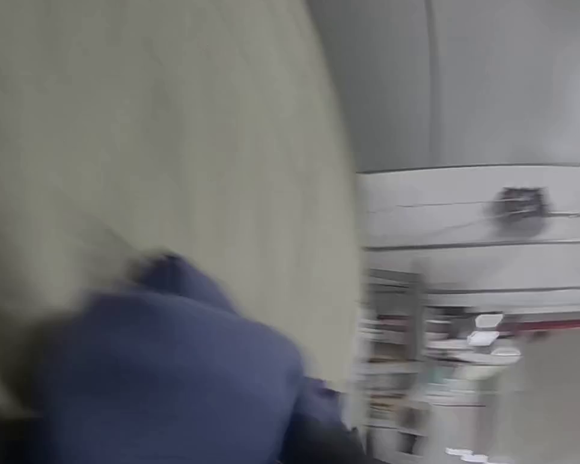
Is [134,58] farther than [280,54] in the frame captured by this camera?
No

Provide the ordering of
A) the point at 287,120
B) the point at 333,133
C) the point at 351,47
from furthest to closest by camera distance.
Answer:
the point at 351,47 > the point at 333,133 > the point at 287,120

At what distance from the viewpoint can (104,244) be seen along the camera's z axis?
135mm

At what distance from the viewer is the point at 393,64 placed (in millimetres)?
1432

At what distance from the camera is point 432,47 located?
1.334 metres

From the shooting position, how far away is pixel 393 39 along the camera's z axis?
1321 millimetres

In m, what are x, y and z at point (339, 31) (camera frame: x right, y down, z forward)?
(0.259, -0.827, 1.304)

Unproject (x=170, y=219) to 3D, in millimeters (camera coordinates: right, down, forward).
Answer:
(-67, -8, 186)

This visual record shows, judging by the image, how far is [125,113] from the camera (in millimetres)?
155

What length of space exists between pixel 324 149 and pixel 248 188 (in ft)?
1.366

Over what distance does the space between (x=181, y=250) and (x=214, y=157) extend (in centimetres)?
8.4

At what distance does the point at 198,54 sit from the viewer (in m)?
0.237

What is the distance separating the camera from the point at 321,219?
1.868ft

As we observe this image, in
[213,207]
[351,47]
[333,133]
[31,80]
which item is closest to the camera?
[31,80]

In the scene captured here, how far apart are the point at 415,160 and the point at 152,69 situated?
2.011 meters

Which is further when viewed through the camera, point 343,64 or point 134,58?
point 343,64

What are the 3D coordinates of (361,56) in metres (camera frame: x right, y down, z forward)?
(0.359, -0.762, 1.409)

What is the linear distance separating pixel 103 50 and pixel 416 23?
1.494 metres

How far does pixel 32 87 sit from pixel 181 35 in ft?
0.476

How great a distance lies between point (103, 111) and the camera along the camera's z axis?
141 millimetres

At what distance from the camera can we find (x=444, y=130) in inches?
69.10

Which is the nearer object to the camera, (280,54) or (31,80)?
(31,80)

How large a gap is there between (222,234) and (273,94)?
23.4cm
